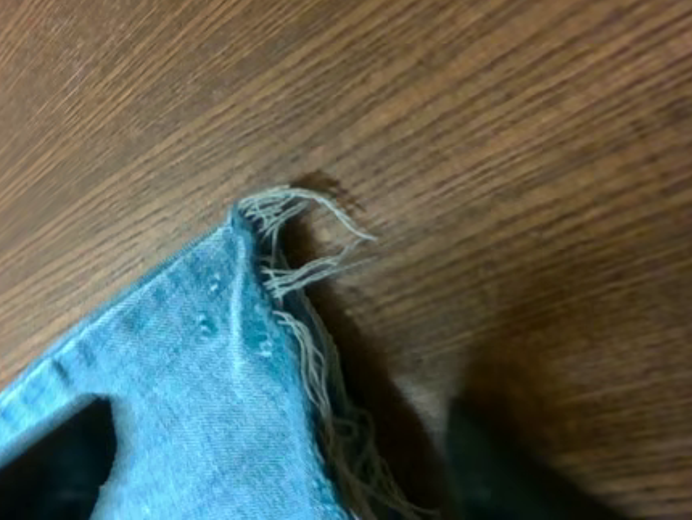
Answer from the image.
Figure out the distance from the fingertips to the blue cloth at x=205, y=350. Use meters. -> The blue cloth at x=205, y=350 is 0.042 meters away.
